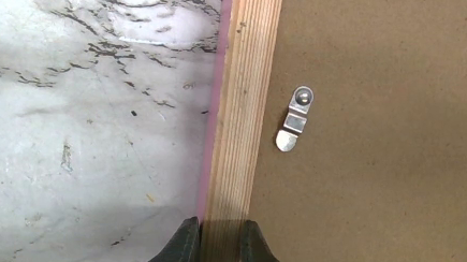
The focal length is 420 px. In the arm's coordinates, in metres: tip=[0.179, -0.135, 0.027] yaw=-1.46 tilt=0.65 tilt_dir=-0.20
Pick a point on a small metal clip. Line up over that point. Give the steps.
Small metal clip: at (303, 97)
Going straight down, the gripper lands at: (221, 230)
Error right in the image ≈ 0.031 m
Error up in the image ≈ 0.045 m
Image right, in the arm's axes = (cos(yaw), sin(yaw)) = (cos(-1.46), sin(-1.46)) = (0.111, -0.994)
Image up, in the arm's axes = (-sin(yaw), cos(yaw)) = (0.994, 0.111)
Move = error right · image right + error up · image up = 0.031 · (0.111, -0.994) + 0.045 · (0.994, 0.111) = (0.048, -0.026) m
Goal = tip + move = (0.179, -0.135) + (0.048, -0.026) = (0.227, -0.161) m
Distance to move = √(0.048² + (-0.026)²) = 0.055 m
Already lined up (within 0.02 m)? 0.055 ≥ 0.02, so no
